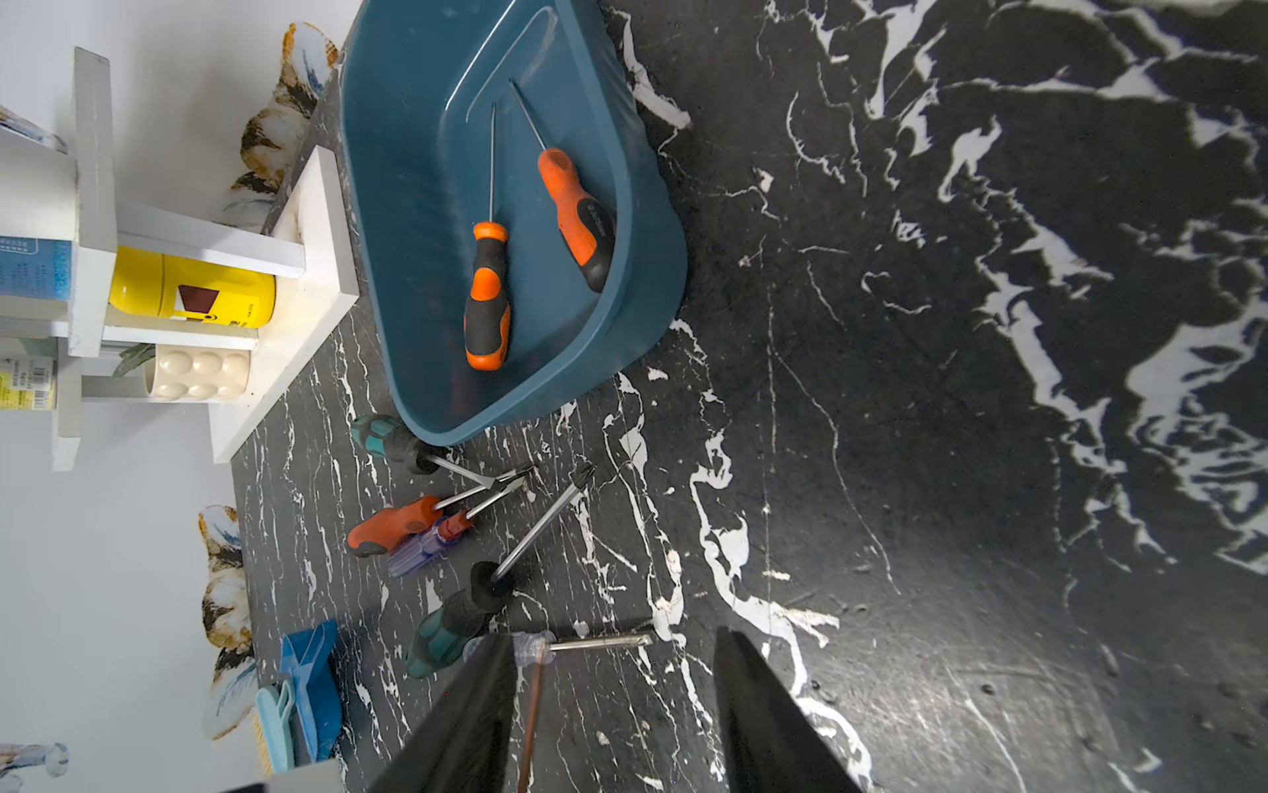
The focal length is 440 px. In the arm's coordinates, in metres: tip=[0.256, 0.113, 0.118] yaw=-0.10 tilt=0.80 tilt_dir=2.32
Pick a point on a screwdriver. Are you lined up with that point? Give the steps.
Screwdriver: at (588, 226)
Spot straight below the gripper: (777, 546)
Error right in the image ≈ -0.075 m
Error up in the image ≈ 0.128 m
Image right, in the arm's axes = (cos(yaw), sin(yaw)) = (cos(-0.10), sin(-0.10)) = (0.995, -0.100)
Image up, in the arm's axes = (-sin(yaw), cos(yaw)) = (0.100, 0.995)
Move = error right × image right + error up × image up = -0.075 × (0.995, -0.100) + 0.128 × (0.100, 0.995) = (-0.062, 0.135) m
Target = tip + move = (0.256, 0.113) + (-0.062, 0.135) = (0.194, 0.248) m
Distance to move = √((-0.062)² + 0.135²) = 0.149 m
Lined up (within 0.02 m)? 0.149 ≥ 0.02, so no
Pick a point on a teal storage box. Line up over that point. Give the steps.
Teal storage box: at (438, 59)
Spot straight below the gripper: (777, 546)
Error right in the image ≈ -0.209 m
Error up in the image ≈ 0.266 m
Image right, in the arm's axes = (cos(yaw), sin(yaw)) = (cos(-0.10), sin(-0.10)) = (0.995, -0.100)
Image up, in the arm's axes = (-sin(yaw), cos(yaw)) = (0.100, 0.995)
Move = error right × image right + error up × image up = -0.209 × (0.995, -0.100) + 0.266 × (0.100, 0.995) = (-0.181, 0.286) m
Target = tip + move = (0.256, 0.113) + (-0.181, 0.286) = (0.075, 0.399) m
Distance to move = √((-0.181)² + 0.286²) = 0.338 m
Lined up before moving (within 0.02 m)? 0.338 ≥ 0.02, so no
